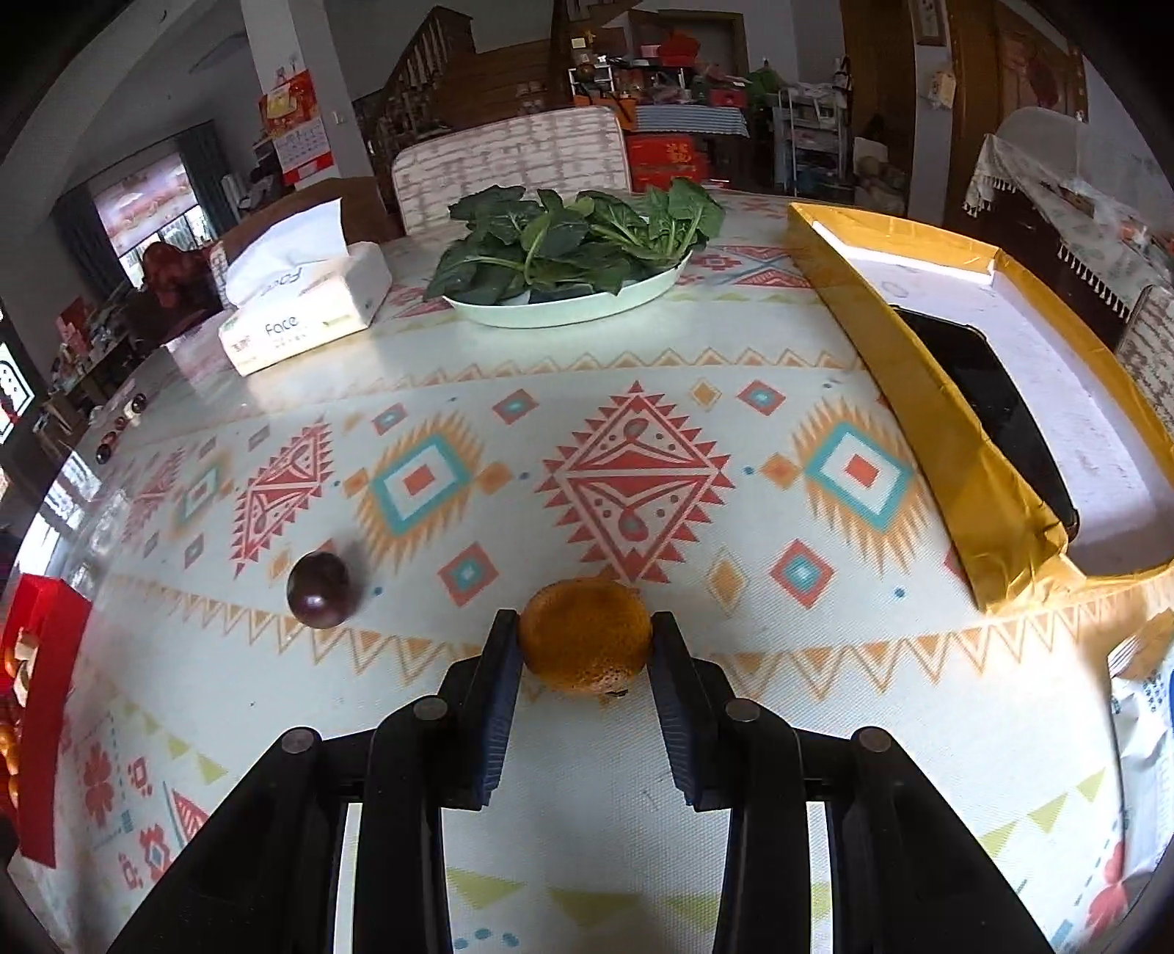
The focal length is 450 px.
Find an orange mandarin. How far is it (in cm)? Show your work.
Position in the image: (583, 646)
Endpoints: (518, 625), (650, 641)
Size in pixels = √((650 − 518)² + (641 − 625)²) = 133 px
Physical size ≈ 3.3 cm
Distance = focal length × physical size ÷ size in pixels = 450 × 3.3 ÷ 133 = 11.2 cm
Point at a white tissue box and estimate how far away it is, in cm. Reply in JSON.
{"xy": [307, 313], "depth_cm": 27.5}
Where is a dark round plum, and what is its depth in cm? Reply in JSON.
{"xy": [319, 589], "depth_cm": 13.4}
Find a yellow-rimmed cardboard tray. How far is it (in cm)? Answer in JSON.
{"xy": [947, 412], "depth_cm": 11.9}
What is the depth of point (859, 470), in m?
0.154
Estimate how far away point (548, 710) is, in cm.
12.1
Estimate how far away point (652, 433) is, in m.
0.183
